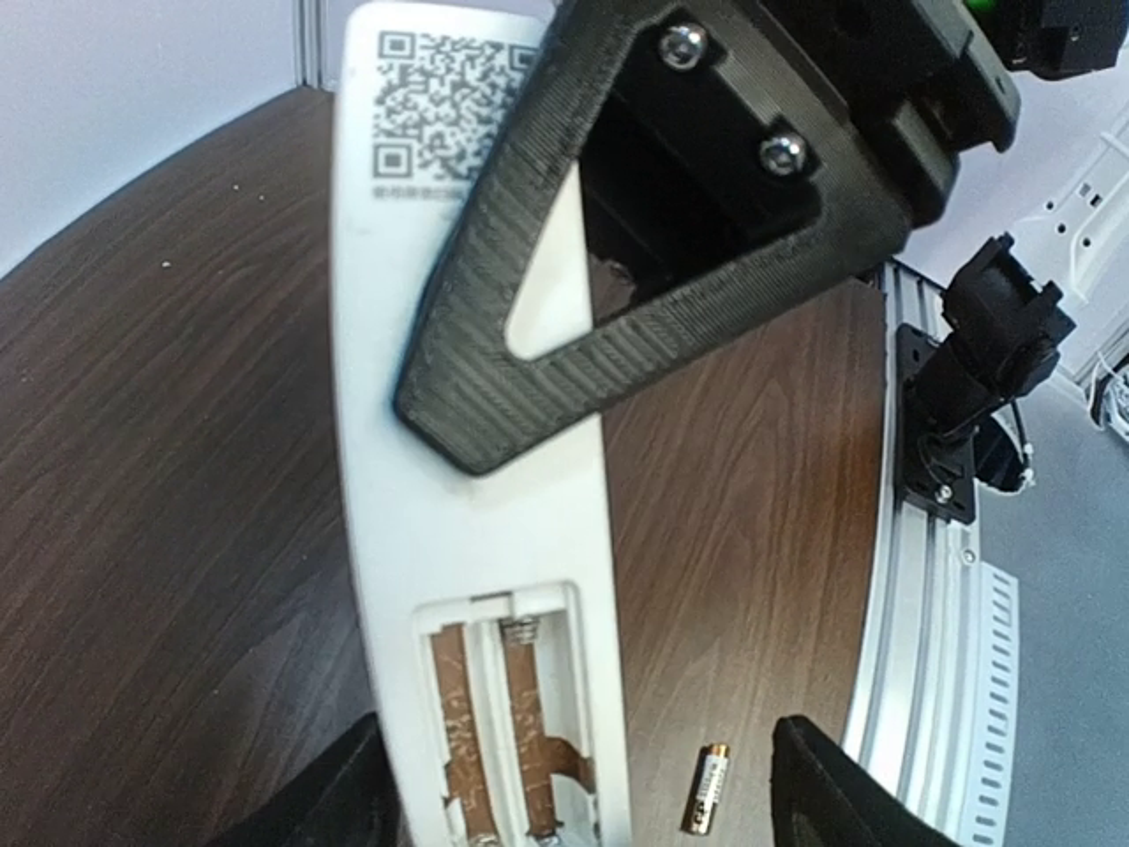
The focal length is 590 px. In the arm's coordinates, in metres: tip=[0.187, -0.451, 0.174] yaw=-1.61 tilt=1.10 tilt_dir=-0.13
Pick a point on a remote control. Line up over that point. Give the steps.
Remote control: at (477, 565)
Spot straight below the gripper: (586, 749)
Offset right in the image ~ -0.020 m
Offset up in the image ~ 0.017 m
Image right, in the arm's axes = (cos(yaw), sin(yaw)) = (cos(-1.61), sin(-1.61)) = (-0.039, -0.999)
Image up, in the arm's axes = (-sin(yaw), cos(yaw)) = (0.999, -0.039)
Move = offset right * image right + offset up * image up = -0.020 * (-0.039, -0.999) + 0.017 * (0.999, -0.039) = (0.018, 0.019) m
Target = tip + move = (0.187, -0.451) + (0.018, 0.019) = (0.205, -0.432) m
Length of the move = sqrt(0.018**2 + 0.019**2) = 0.026 m
Lined up before the move (within 0.02 m)? 0.026 >= 0.02, so no
